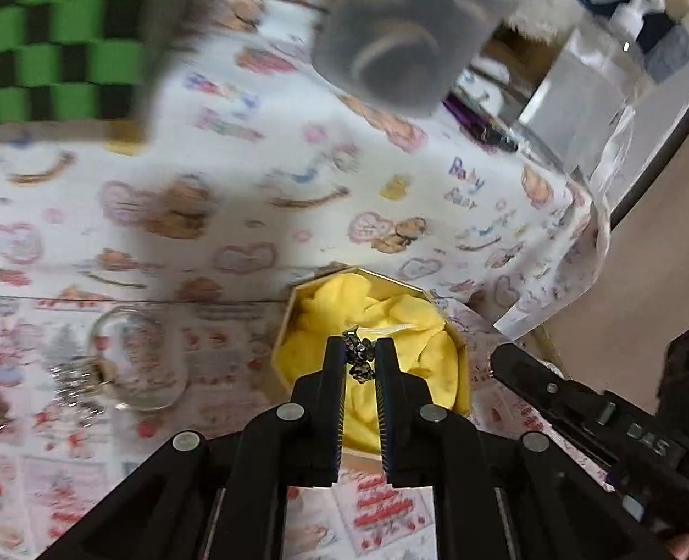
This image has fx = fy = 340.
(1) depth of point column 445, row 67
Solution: Approximately 13.7 cm.
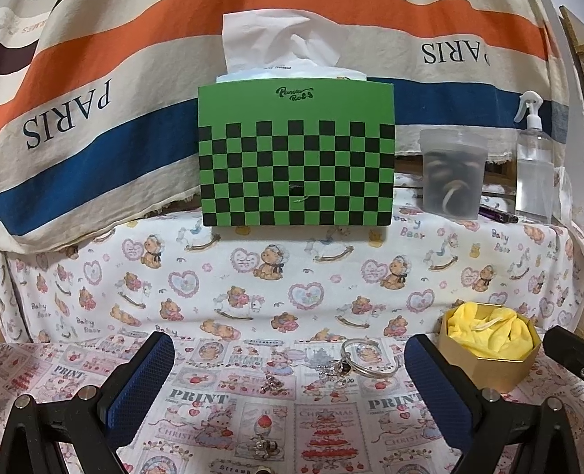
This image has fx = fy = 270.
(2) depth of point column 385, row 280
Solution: Approximately 27.3 cm.
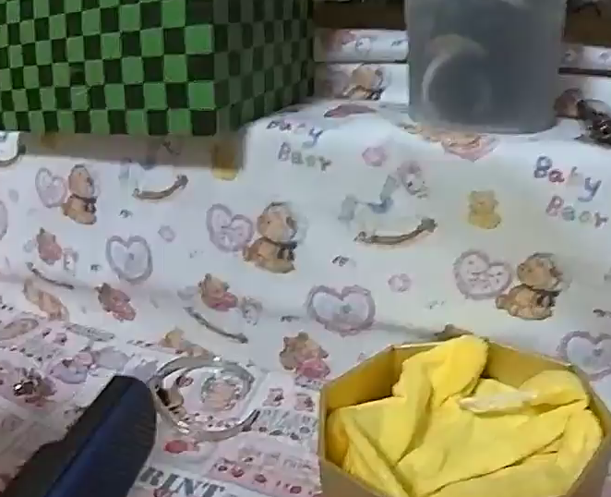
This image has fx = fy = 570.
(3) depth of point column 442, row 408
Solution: Approximately 25.2 cm.
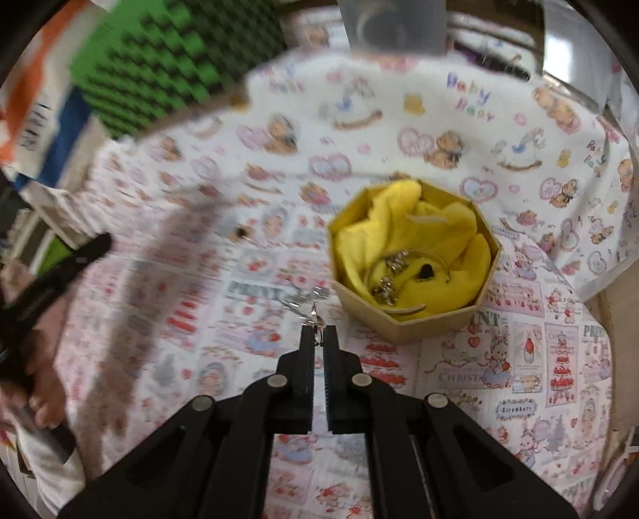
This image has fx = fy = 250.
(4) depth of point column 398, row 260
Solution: Approximately 17.2 cm.
